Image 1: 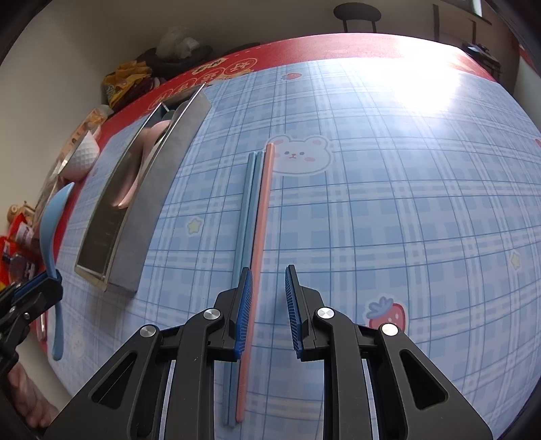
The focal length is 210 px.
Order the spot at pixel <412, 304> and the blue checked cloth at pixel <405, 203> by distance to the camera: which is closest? The spot at pixel <412, 304>.
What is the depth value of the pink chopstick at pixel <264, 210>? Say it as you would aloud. Sixteen centimetres.
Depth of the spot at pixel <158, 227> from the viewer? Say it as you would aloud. Nineteen centimetres.
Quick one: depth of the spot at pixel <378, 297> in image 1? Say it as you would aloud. Eleven centimetres.
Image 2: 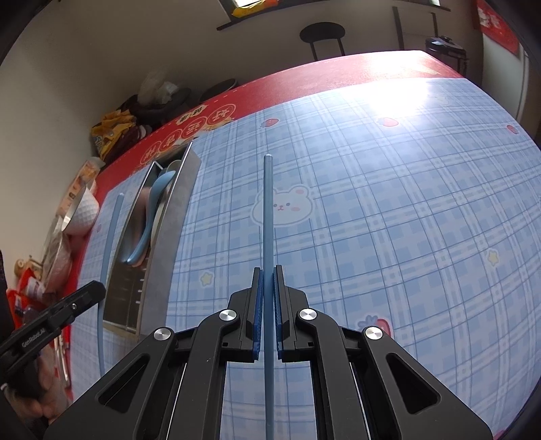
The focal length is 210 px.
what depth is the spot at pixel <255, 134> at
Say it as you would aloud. Thirty centimetres.
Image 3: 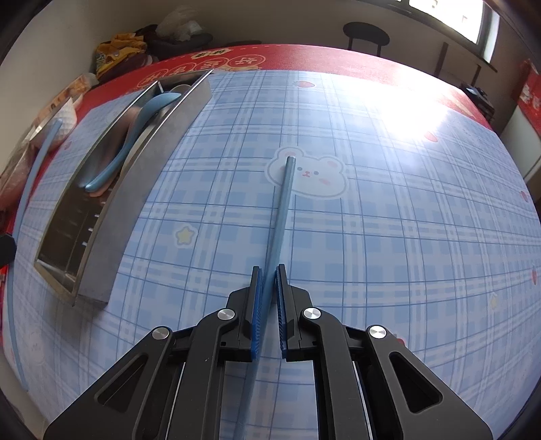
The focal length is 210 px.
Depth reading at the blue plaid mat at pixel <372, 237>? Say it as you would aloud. Fourteen centimetres.
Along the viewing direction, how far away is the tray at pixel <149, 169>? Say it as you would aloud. Sixteen centimetres.
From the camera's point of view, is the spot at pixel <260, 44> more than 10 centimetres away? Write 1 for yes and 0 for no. 1
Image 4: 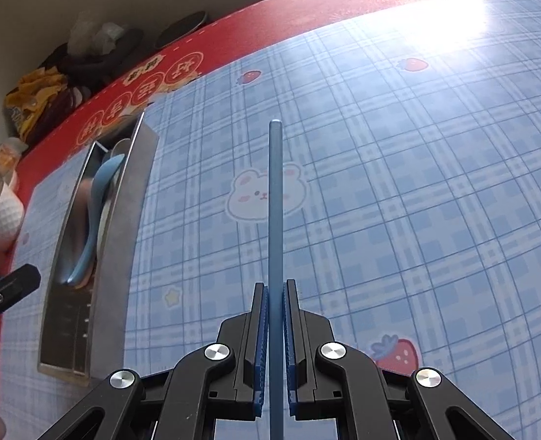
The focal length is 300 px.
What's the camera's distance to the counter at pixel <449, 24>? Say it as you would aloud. Twenty-five centimetres.
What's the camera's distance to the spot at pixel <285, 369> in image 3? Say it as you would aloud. Ten centimetres.
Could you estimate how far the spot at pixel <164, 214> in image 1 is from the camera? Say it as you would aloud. Twenty centimetres.
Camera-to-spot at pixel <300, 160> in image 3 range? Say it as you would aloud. Seventeen centimetres.
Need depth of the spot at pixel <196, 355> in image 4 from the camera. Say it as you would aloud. Eight centimetres.
